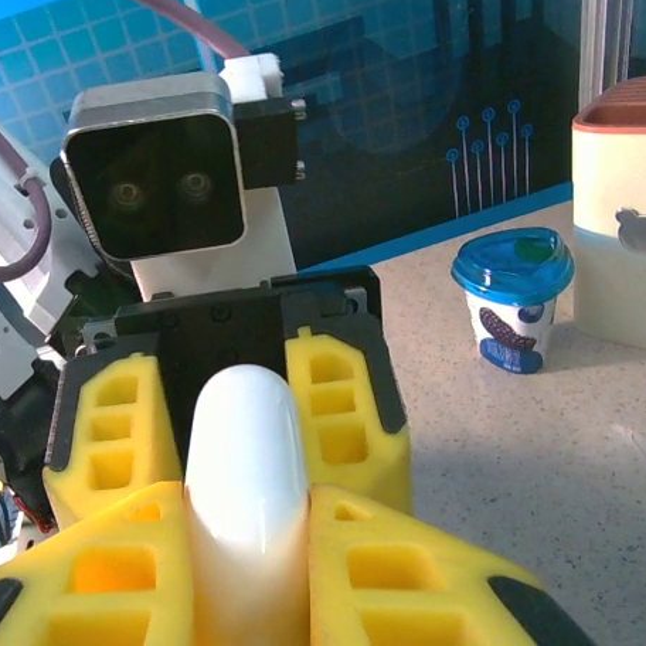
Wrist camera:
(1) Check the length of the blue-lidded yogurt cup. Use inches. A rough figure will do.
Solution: 5 in
